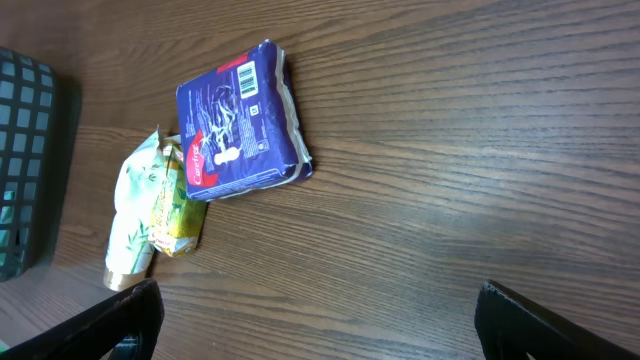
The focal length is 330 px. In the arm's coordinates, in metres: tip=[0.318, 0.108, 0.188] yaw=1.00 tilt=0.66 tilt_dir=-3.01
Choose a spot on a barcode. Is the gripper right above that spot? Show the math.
Barcode: at (247, 80)
Going straight down, the gripper lands at: (423, 233)
Gap right in the picture ≈ -0.145 m
Gap up in the picture ≈ 0.135 m
Picture right, in the arm's axes = (cos(yaw), sin(yaw)) = (cos(1.00), sin(1.00)) = (0.540, 0.841)
Picture up, in the arm's axes = (-sin(yaw), cos(yaw)) = (-0.841, 0.540)
Move = gap right × picture right + gap up × picture up = -0.145 × (0.540, 0.841) + 0.135 × (-0.841, 0.540) = (-0.192, -0.049) m
New position = tip + move = (0.318, 0.108) + (-0.192, -0.049) = (0.126, 0.059) m
Length of the move = √((-0.192)² + (-0.049)²) = 0.198 m
Lined up (within 0.02 m)? 0.198 ≥ 0.02, so no
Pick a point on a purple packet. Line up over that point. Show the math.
Purple packet: at (243, 145)
Going straight down, the gripper lands at: (423, 233)
Gap right in the picture ≈ -0.148 m
Gap up in the picture ≈ 0.075 m
Picture right, in the arm's axes = (cos(yaw), sin(yaw)) = (cos(1.00), sin(1.00)) = (0.540, 0.841)
Picture up, in the arm's axes = (-sin(yaw), cos(yaw)) = (-0.841, 0.540)
Move = gap right × picture right + gap up × picture up = -0.148 × (0.540, 0.841) + 0.075 × (-0.841, 0.540) = (-0.143, -0.084) m
New position = tip + move = (0.318, 0.108) + (-0.143, -0.084) = (0.175, 0.024) m
Length of the move = √((-0.143)² + (-0.084)²) = 0.166 m
Lined up before moving (within 0.02 m)? 0.166 ≥ 0.02, so no
